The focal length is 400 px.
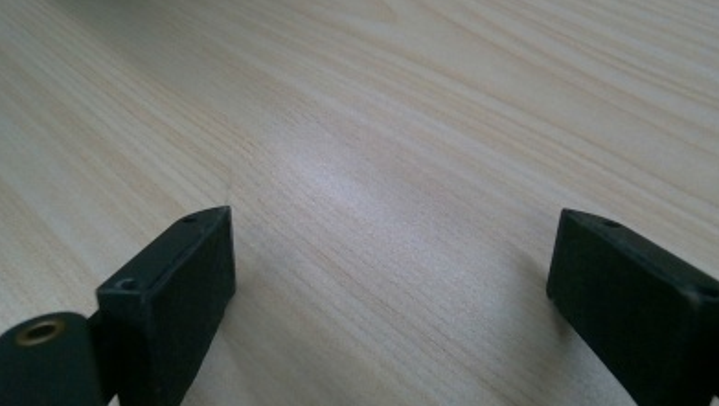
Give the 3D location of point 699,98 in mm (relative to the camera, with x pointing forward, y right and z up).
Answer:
(134, 113, 35)

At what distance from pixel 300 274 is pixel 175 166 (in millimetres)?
52

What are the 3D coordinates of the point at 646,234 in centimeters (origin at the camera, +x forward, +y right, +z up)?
(11.2, 8.0, -0.9)

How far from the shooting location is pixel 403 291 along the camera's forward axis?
103 millimetres

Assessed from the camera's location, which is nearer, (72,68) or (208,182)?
(208,182)

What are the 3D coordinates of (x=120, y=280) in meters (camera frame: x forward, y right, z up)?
(0.060, -0.036, -0.012)

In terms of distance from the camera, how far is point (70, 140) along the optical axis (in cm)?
12.3

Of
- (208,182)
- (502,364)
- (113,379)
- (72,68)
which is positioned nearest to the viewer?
(113,379)

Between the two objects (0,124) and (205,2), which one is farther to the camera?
(205,2)

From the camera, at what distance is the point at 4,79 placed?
0.443 feet

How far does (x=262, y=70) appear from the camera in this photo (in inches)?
5.46

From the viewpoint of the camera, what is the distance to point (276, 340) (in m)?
0.097

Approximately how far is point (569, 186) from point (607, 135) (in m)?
0.026

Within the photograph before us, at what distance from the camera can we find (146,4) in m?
0.155

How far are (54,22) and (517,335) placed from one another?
19.3 centimetres

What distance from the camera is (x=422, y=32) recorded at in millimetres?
149

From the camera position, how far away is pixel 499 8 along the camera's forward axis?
0.156 m

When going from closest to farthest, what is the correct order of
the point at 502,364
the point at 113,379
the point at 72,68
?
the point at 113,379
the point at 502,364
the point at 72,68

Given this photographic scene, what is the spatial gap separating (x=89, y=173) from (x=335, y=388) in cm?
9.6

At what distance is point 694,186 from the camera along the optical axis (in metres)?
0.118

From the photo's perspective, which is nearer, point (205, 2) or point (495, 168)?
point (495, 168)

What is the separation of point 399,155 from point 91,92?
0.107 m

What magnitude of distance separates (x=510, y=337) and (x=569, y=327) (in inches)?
0.60
